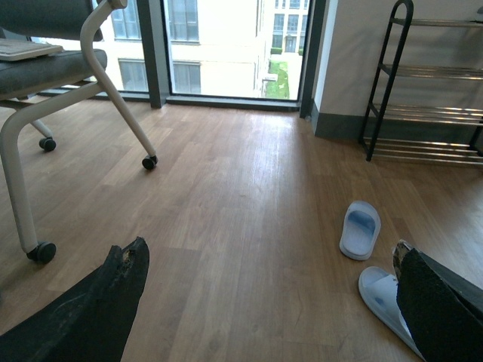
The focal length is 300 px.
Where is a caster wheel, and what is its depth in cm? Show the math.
Location: (42, 254)
Opposite edges: (34, 249), (54, 255)
Span in the image = √((54 − 34)² + (255 − 249)²) = 21 px
True span ≈ 4.8 cm
Depth = focal length × true span / span in the image = 300 × 4.8 / 21 = 68.6 cm
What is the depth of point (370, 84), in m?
1.22
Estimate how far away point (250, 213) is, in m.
0.90
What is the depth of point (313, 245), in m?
0.79
